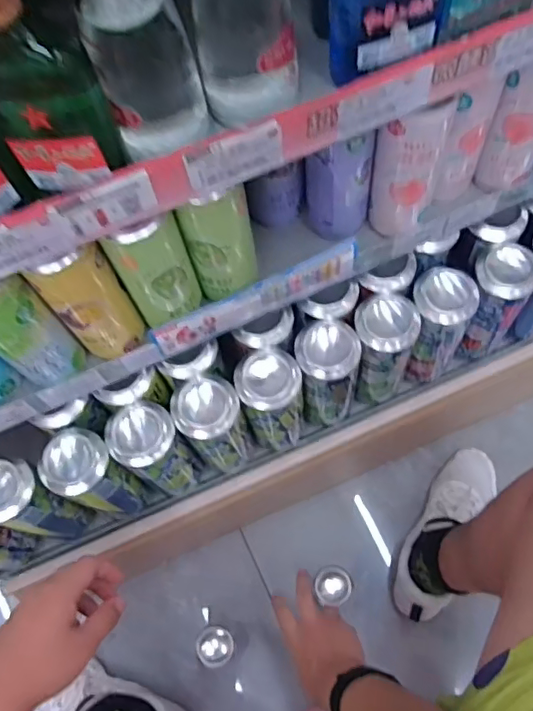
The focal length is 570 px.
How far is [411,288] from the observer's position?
608mm

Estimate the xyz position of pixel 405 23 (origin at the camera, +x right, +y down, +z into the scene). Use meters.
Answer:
(0.085, -0.193, 0.371)

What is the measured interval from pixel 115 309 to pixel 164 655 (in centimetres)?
67.2

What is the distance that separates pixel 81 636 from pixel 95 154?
348mm

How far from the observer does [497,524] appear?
1.805 feet

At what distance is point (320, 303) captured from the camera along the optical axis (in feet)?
1.994

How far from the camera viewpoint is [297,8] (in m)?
0.443

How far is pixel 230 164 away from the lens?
384mm

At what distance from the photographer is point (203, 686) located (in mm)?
867

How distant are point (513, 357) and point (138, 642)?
73.7 cm

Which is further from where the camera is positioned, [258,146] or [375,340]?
[375,340]

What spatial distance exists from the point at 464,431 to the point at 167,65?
2.734ft

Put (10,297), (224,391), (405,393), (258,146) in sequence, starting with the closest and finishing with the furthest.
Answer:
(258,146) → (10,297) → (224,391) → (405,393)

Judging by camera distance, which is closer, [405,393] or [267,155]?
[267,155]

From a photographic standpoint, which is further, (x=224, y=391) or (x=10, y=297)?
(x=224, y=391)

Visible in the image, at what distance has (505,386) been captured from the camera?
1.015 metres

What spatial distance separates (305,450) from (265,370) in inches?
8.03

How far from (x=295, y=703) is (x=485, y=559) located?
471 millimetres

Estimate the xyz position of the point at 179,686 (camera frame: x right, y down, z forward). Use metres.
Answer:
(-0.142, 0.547, 0.869)

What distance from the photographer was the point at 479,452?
935mm

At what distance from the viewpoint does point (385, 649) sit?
33.77 inches

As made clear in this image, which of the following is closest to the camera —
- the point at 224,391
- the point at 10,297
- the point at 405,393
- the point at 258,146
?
the point at 258,146

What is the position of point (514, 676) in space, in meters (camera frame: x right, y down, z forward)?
(0.201, 0.260, 0.410)
